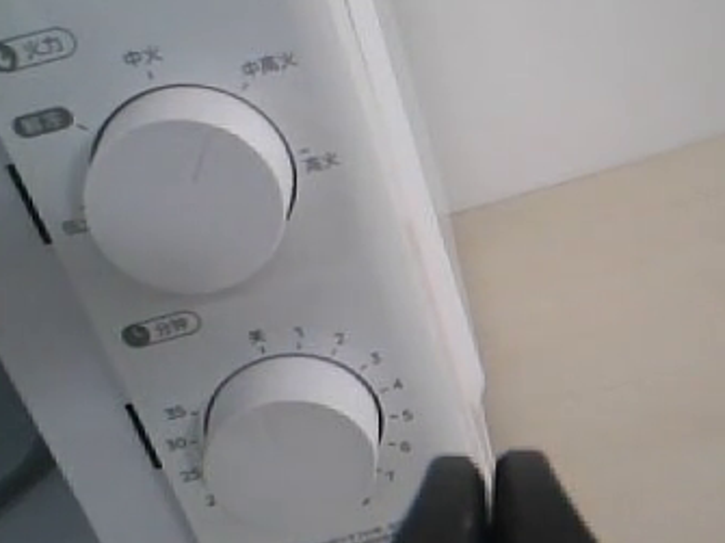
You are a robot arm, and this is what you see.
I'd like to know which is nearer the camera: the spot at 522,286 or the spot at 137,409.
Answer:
the spot at 137,409
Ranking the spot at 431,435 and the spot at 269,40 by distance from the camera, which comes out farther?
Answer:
the spot at 431,435
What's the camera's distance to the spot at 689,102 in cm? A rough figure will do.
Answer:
60cm
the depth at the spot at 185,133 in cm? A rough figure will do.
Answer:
23cm
